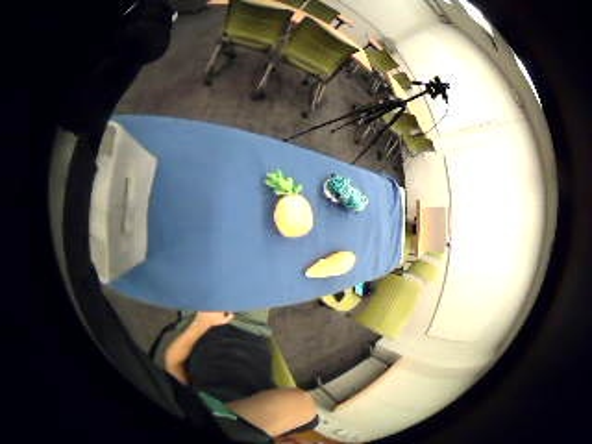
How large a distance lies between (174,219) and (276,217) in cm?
22.9

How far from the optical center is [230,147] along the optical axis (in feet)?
0.959

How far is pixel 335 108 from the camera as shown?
1.532m

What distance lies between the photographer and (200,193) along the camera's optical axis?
0.862ft

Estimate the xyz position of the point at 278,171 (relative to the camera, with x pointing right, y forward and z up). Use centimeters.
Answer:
(-5.7, 35.1, 11.1)

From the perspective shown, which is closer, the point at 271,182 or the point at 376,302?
the point at 271,182

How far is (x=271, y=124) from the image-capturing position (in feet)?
3.738

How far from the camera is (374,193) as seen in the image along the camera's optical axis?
1.850ft

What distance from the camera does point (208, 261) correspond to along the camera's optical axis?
0.868 ft

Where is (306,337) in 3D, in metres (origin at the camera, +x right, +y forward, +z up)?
(0.069, 1.355, -1.536)

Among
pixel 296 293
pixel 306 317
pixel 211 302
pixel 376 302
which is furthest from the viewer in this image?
pixel 306 317

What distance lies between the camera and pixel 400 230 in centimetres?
68.5

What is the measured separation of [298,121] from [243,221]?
1372mm

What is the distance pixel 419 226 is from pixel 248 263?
1.334 metres

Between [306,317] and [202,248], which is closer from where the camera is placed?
[202,248]

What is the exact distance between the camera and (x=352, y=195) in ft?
1.304

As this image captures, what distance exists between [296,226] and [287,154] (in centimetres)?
20.3

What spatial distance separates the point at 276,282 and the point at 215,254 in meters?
0.167

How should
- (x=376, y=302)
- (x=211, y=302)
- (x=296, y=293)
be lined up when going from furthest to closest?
(x=376, y=302) > (x=296, y=293) > (x=211, y=302)

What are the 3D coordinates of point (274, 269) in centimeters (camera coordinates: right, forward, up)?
(-6.6, 33.9, -14.2)

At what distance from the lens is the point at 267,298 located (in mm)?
324

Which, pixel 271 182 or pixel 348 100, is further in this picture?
pixel 348 100

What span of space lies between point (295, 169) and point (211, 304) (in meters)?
0.410
